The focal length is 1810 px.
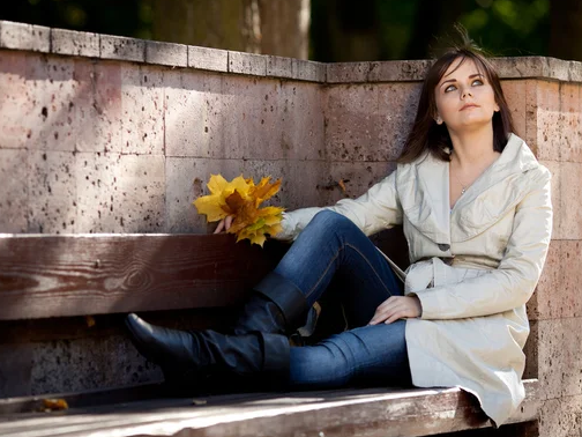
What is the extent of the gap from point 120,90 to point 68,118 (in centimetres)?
34

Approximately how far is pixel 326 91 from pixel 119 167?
1608mm

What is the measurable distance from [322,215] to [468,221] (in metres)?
0.61

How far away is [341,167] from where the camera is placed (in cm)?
865

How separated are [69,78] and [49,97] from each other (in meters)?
0.15

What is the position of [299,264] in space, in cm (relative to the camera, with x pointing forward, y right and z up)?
(701, 3, -18)

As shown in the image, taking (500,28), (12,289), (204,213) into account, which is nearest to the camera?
(12,289)

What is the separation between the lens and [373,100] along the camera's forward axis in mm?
8501

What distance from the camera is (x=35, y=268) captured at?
6.48m

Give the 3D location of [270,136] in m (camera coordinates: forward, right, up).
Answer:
(8.23, -0.09, 0.37)

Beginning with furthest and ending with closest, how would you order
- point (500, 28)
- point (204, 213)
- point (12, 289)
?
1. point (500, 28)
2. point (204, 213)
3. point (12, 289)

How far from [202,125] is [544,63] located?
1.57 m

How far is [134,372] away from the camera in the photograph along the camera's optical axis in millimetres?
7395

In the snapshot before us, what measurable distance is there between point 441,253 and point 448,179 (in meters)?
0.35

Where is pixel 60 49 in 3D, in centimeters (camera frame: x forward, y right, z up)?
(690, -88, 64)

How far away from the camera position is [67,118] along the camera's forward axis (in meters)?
7.02

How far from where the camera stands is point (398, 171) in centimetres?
794

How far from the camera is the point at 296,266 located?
6.99 m

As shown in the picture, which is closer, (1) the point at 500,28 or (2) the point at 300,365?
(2) the point at 300,365

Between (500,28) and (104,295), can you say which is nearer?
(104,295)

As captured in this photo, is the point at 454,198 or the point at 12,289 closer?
the point at 12,289

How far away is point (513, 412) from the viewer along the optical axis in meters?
7.54

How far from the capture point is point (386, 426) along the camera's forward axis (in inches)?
257
